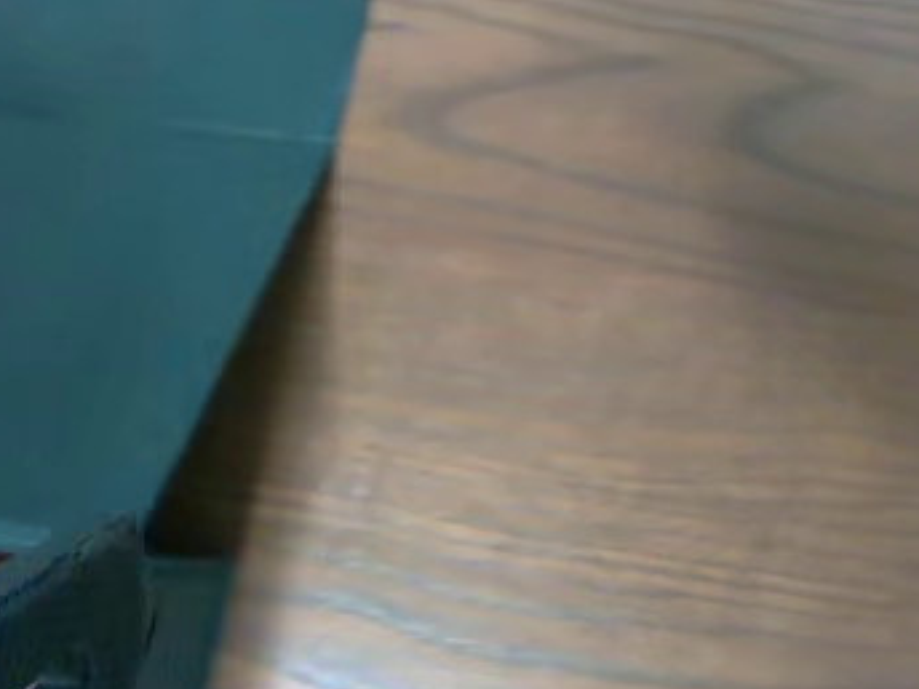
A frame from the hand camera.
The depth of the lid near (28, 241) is three hundred twenty-two millimetres.
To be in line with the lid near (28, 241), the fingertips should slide one hundred ninety-nine millimetres left.
